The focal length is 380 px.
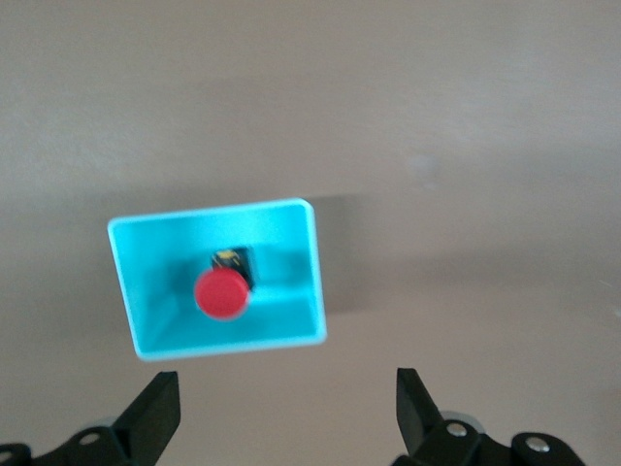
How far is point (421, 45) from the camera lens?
12.06 inches

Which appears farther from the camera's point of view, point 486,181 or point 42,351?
point 42,351

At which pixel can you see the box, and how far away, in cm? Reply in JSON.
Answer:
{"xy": [292, 262], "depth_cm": 34.0}

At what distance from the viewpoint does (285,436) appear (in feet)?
1.248

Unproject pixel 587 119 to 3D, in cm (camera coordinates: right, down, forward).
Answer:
(23.7, -10.1, 32.2)

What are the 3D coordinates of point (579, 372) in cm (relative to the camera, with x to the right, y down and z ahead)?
(26.7, 13.6, 37.4)

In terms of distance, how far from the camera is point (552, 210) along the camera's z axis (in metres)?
0.338

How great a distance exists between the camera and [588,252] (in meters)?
0.348

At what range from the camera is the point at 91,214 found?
1.074 ft

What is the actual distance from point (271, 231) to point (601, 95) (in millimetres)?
306

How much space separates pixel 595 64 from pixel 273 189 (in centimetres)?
29.1

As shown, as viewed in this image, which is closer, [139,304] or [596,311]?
[139,304]

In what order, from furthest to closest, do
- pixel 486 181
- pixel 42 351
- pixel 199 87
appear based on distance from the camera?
pixel 42 351
pixel 486 181
pixel 199 87

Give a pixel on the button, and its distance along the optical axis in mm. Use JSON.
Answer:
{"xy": [222, 292], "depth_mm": 264}

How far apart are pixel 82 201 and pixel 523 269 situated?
1.321 feet

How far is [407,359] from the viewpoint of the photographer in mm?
366

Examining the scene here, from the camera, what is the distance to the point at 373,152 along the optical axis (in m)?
0.324

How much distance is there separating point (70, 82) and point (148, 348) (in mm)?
225

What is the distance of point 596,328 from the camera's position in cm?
36.5
